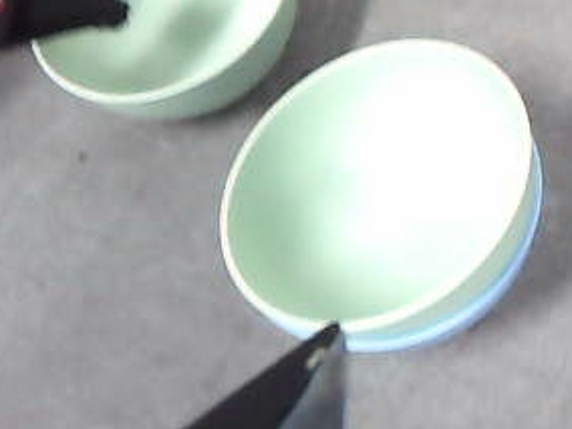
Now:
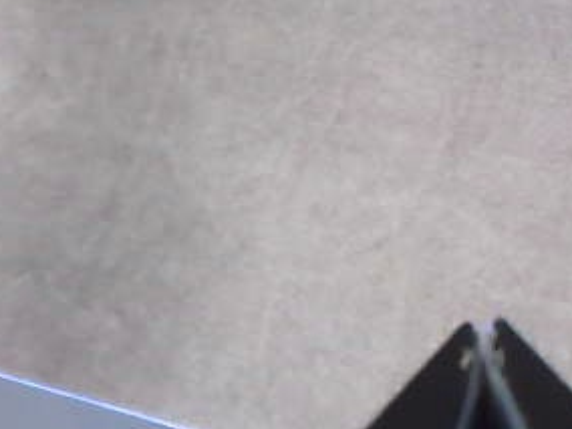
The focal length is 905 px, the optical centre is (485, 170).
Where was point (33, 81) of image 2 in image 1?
[174, 240]
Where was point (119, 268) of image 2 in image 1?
out of view
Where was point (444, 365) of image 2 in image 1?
on the gripper
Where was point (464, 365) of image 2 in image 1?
on the gripper
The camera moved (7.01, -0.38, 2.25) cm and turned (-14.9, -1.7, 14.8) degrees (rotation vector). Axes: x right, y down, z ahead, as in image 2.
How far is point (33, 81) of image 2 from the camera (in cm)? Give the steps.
In image 1: (174, 240)
Lens distortion: small
Without the rotation = (174, 240) rotated by (14.9, 1.7, -14.8) degrees = (200, 80)
Parallax in x = 200 - 33 = 167 px
Pixels from centre = 200 - 485 = -285 px
Depth = (focal length * move right - pixels from centre * move ahead) / parallax = (905 * 7.01 - (-285) * 2.25) / 167 = (6344.05 - (-641.25)) / 167 = 6985.3 / 167 = 41.8 cm
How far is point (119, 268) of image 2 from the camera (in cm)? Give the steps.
In image 1: out of view, so can't triangulate
Depth ≈ 39.8 cm
